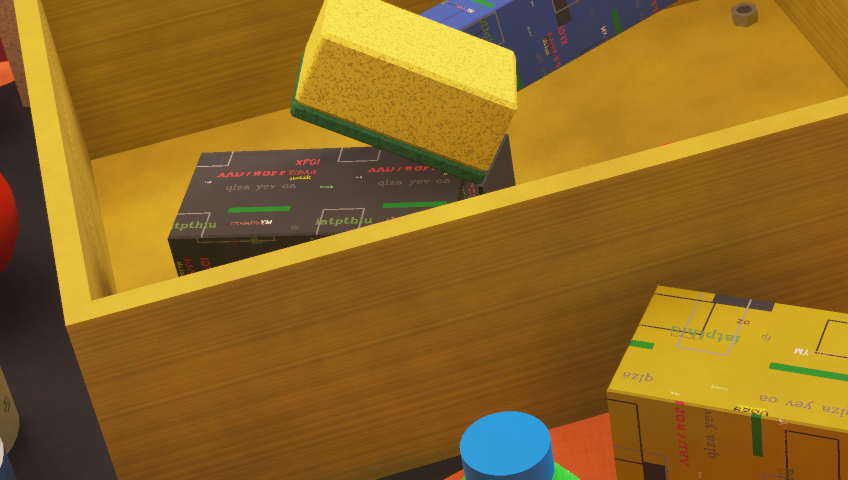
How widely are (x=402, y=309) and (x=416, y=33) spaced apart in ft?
0.434

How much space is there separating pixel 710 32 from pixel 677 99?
0.211 feet

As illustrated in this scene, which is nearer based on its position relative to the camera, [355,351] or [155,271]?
[355,351]

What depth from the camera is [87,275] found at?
74.0cm

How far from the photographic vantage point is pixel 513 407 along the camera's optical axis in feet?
2.596

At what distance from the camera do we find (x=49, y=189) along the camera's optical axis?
78.5cm

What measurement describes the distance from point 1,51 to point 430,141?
69.6 centimetres

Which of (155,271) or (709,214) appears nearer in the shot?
(709,214)

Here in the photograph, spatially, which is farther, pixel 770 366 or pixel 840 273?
pixel 840 273

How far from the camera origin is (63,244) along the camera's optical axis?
0.753 metres

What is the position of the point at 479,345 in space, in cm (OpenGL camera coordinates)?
(2.2, -4.2, -76.7)

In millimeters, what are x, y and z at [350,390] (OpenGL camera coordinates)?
(-29, -60, -764)

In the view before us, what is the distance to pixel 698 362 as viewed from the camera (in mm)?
716

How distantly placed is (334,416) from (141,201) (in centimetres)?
24.9

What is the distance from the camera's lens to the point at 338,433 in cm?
77.6

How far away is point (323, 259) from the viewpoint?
724 mm

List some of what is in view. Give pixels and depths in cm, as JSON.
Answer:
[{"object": "nut", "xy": [744, 14], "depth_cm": 101.8}]

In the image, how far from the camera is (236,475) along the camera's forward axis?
775 millimetres
